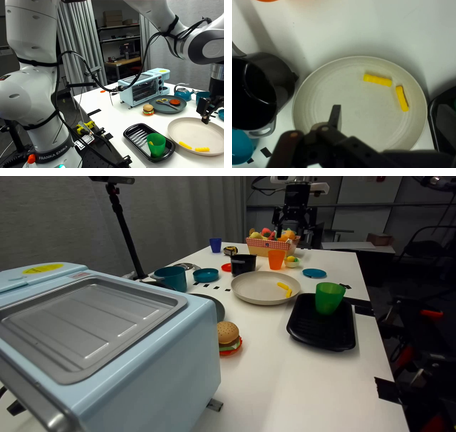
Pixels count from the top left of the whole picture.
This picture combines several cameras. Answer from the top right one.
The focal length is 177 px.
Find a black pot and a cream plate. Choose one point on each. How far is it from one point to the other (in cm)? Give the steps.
Black pot: pixel (269, 64), depth ≈ 27.1 cm
Cream plate: pixel (348, 101), depth ≈ 34.8 cm
Difference in the image plane ≈ 13.5 cm
Depth difference = 34.8 − 27.1 = 7.7 cm
Total distance = √(difference in the image plane² + depth difference²) = √(13.5² + 7.7²) = 15.5 cm
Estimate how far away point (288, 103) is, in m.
0.359
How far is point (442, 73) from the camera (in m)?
0.331
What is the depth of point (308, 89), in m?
0.325
